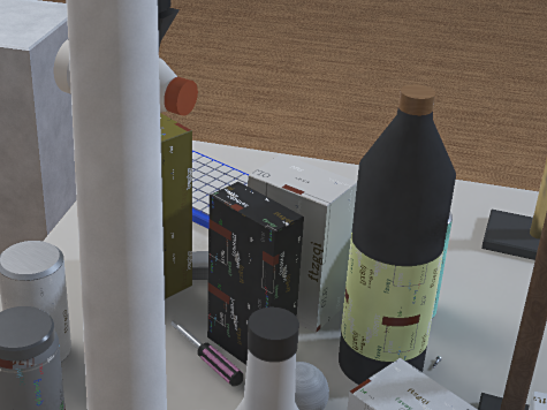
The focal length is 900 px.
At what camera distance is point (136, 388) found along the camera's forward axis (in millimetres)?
476

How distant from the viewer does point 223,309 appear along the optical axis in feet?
3.074

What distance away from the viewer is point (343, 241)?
975 millimetres

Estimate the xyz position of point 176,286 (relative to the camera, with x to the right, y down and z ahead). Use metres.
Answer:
(-0.111, 0.093, 1.037)

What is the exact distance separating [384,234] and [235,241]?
14.6 centimetres

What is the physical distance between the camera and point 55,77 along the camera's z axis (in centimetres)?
76.8

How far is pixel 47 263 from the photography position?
2.870 ft

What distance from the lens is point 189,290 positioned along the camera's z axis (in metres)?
1.049

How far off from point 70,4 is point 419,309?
1.798ft

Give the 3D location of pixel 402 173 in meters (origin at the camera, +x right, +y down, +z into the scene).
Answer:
(0.113, -0.028, 0.802)

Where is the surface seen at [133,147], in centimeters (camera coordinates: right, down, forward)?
(-6.9, -2.8, 43.8)

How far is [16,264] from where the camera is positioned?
87.0cm

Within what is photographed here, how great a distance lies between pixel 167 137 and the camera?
932 mm

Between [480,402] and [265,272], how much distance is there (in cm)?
24.7

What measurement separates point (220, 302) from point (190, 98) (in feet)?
0.896

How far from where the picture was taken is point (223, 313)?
94.0 cm
